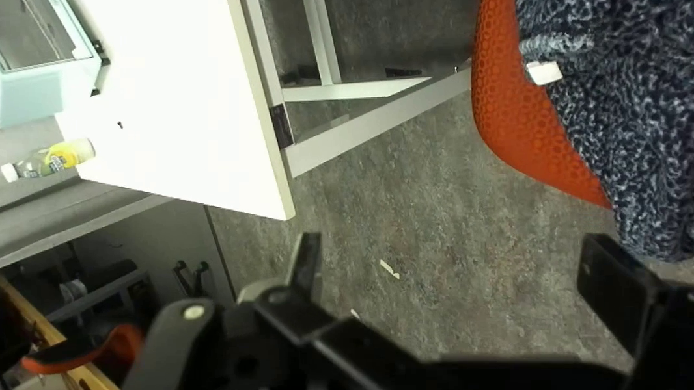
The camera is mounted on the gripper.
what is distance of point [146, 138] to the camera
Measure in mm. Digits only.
1015
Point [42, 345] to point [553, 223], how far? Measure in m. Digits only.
3.991
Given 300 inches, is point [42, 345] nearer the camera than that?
Yep.
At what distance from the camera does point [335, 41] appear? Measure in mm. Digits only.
1741
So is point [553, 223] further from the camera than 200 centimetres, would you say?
Nope.
